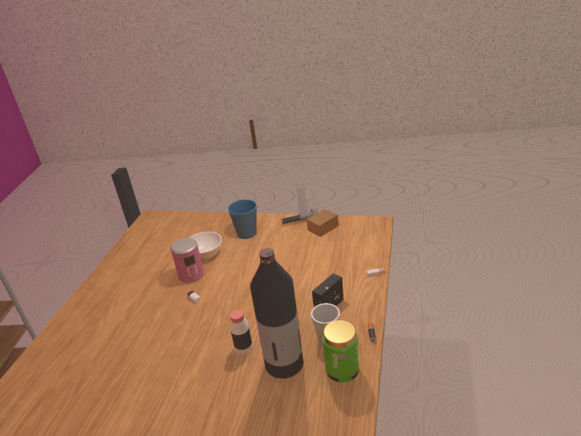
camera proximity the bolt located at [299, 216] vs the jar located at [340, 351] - The jar
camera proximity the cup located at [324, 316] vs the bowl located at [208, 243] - The cup
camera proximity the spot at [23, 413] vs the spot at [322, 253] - The spot at [23, 413]
